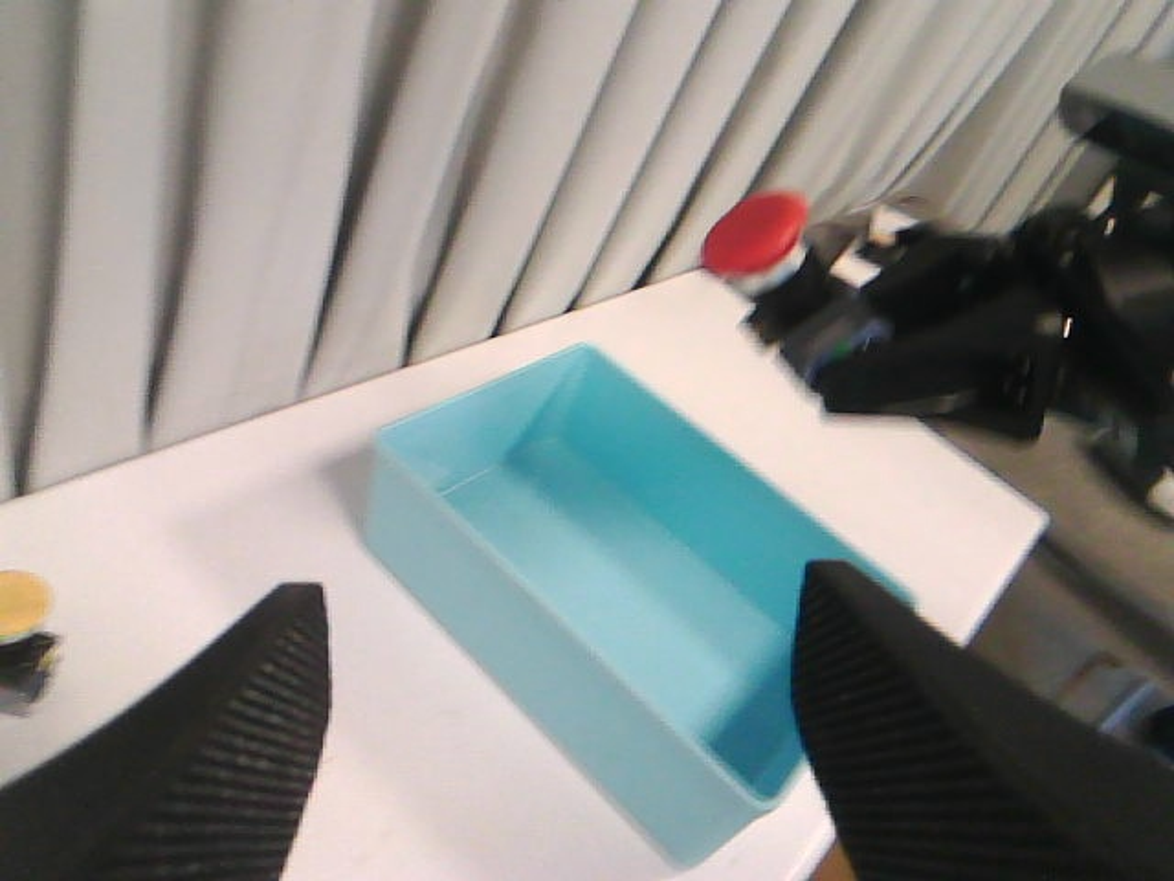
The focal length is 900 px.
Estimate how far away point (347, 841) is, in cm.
48.7
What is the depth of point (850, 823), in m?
0.10
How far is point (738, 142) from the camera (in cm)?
101.7
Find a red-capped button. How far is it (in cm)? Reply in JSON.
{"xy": [760, 230], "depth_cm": 28.2}
